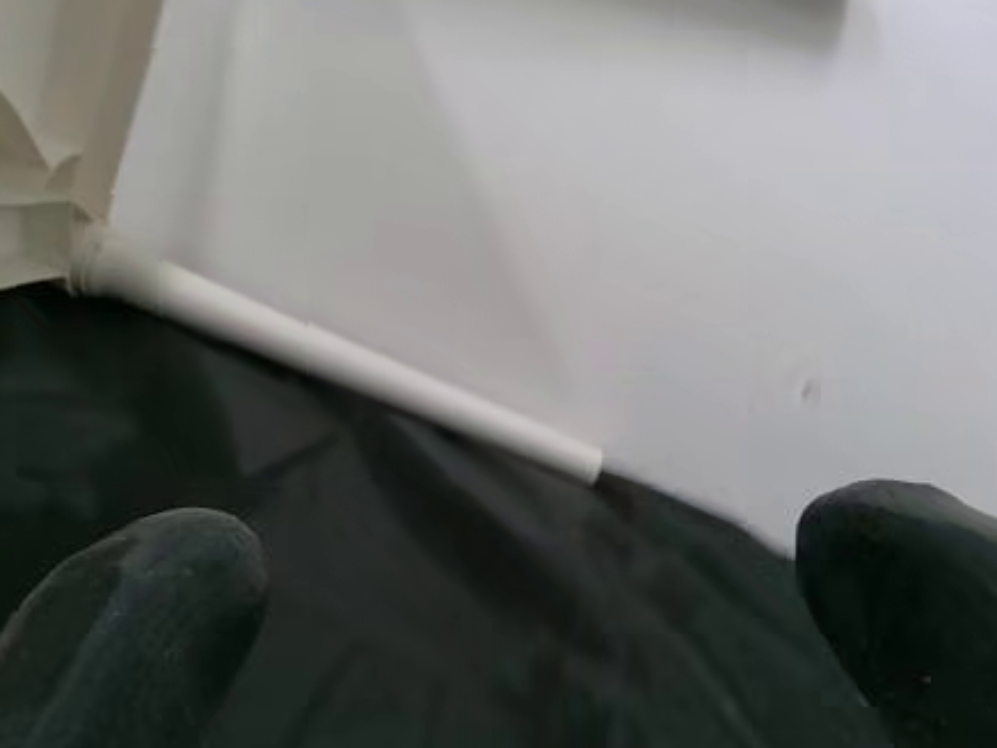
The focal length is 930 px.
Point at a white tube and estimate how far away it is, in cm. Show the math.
Location: (113, 268)
Edge pixels: (74, 252), (588, 482)
Size in pixels = √((588 − 74)² + (482 − 252)²) = 563 px
Real size ≈ 35.8 cm
Distance from the camera = focal length × real size ÷ size in pixels = 930 × 35.8 ÷ 563 = 59.1 cm
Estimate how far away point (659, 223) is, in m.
0.575
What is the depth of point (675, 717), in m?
0.356
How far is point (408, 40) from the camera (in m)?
0.591
